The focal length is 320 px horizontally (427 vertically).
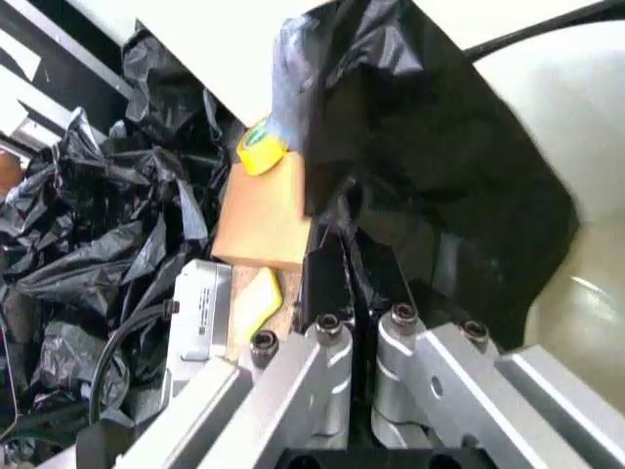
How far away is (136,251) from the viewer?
0.742 m

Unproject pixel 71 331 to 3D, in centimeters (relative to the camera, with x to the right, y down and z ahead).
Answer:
(-54.1, 16.2, 71.8)

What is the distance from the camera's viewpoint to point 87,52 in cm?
91.8

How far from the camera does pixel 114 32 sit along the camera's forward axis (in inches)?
37.46

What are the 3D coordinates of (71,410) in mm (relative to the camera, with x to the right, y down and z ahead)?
(-554, 305, 735)

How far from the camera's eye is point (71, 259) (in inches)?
28.11

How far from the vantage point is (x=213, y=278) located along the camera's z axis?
0.607 ft

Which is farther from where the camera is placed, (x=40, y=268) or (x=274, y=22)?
(x=40, y=268)

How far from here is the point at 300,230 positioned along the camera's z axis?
0.581m

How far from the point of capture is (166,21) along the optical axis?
60.2cm

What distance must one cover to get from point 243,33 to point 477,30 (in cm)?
38.7

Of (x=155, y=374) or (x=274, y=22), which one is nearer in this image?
(x=274, y=22)

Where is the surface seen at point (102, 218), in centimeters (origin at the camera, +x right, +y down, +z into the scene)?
(-49.0, -3.4, 74.7)

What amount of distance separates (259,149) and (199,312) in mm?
515

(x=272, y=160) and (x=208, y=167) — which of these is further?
(x=208, y=167)

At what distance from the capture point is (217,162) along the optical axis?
87.0 centimetres

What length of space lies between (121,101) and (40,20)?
22.5 centimetres

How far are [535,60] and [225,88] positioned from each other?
2.068 feet

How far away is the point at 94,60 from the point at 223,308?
1.040 metres

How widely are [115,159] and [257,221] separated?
14.02 inches

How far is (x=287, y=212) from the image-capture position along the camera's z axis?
61.5 cm
